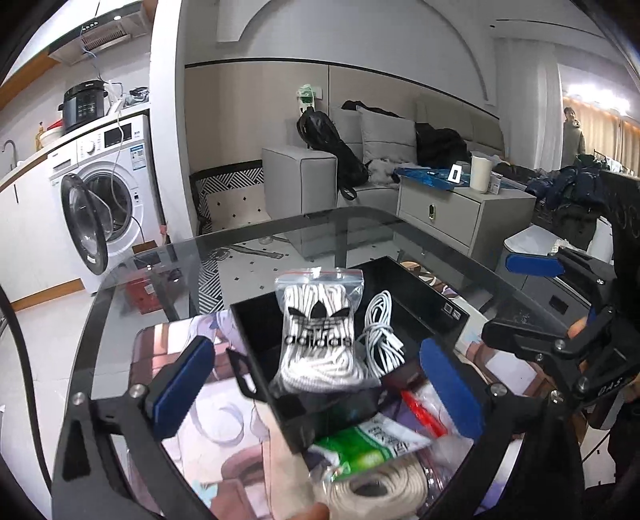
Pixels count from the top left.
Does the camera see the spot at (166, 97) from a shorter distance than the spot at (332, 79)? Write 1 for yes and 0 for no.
1
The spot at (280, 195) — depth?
135.0 cm
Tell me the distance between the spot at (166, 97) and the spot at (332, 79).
125.3 cm
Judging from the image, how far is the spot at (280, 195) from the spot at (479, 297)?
122.1 cm
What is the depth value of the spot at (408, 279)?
24.5 cm
